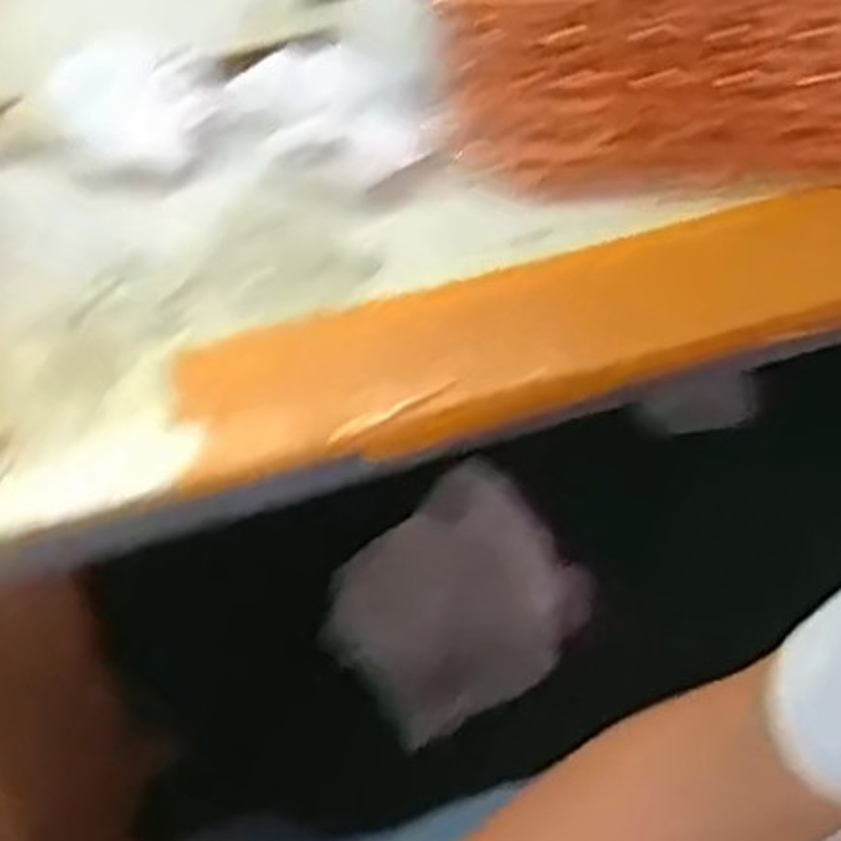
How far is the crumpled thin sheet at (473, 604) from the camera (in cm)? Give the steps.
Edges: (361, 682), (551, 531)
Physical size: about 24.4 cm
Apparent size = sqrt((551 - 361)^2 + (682 - 531)^2) = 243 px
Focal length: about 1130 px
Depth = focal length * physical size / apparent size = 1130 * 24.4 / 243 = 113.5 cm
